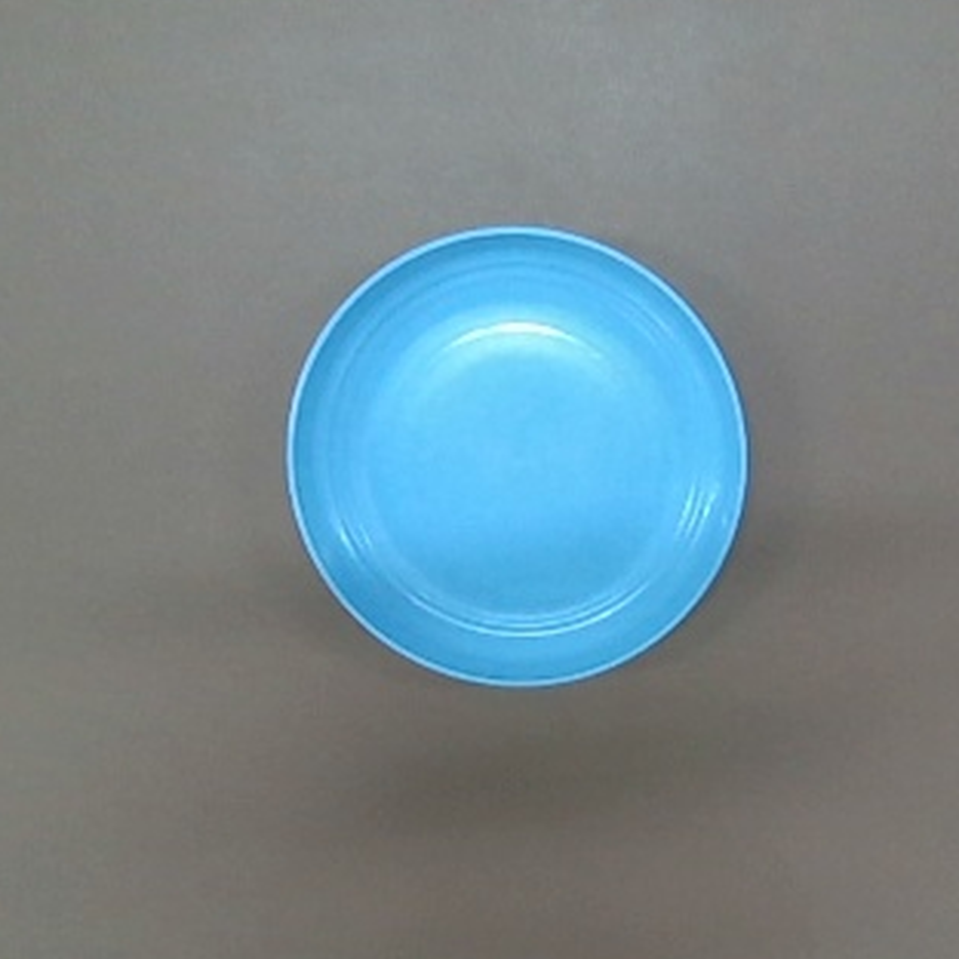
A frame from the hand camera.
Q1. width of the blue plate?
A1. 0.20 meters.

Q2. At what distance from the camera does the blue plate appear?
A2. 0.52 meters.

